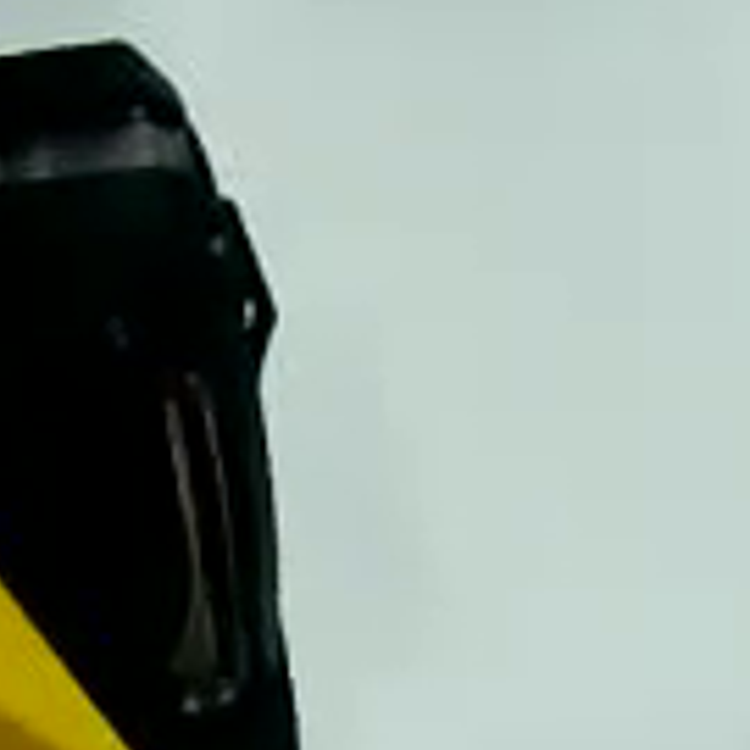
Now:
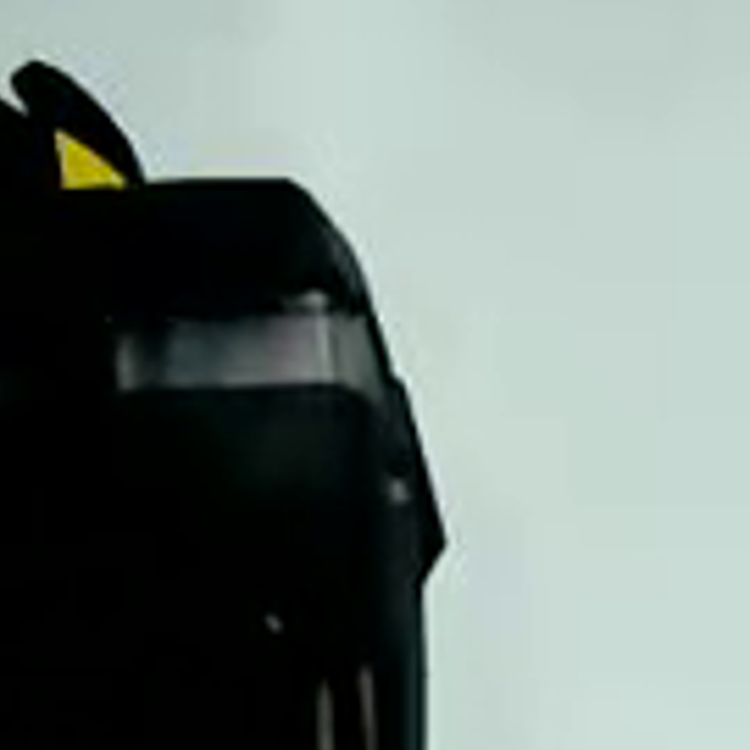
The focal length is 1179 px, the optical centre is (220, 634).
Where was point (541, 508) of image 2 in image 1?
[406, 358]
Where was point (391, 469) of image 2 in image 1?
[211, 228]
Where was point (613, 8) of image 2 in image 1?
out of view
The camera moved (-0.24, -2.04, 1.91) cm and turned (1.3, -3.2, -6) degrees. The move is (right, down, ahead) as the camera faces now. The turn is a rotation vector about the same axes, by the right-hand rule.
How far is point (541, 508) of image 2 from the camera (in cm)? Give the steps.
Match in image 1: (406, 358)
Lens distortion: too large to triangulate
Depth by eye ≈ 18.6 cm
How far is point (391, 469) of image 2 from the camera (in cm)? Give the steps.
Match in image 1: (211, 228)
Lens distortion: too large to triangulate
Depth by eye ≈ 8.4 cm
